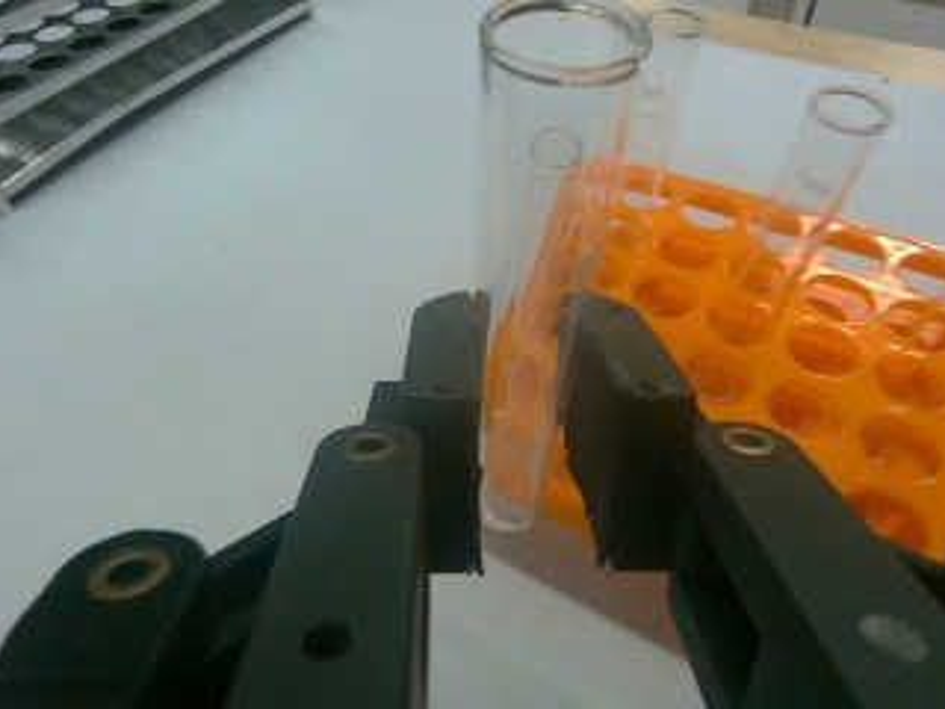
Which vertical edge of the frame is not the closest one to the test tube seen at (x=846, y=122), right or left?
[a] right
[b] left

b

Would rotating the camera to the right push the test tube further from the centre of view?
[a] yes
[b] no

b

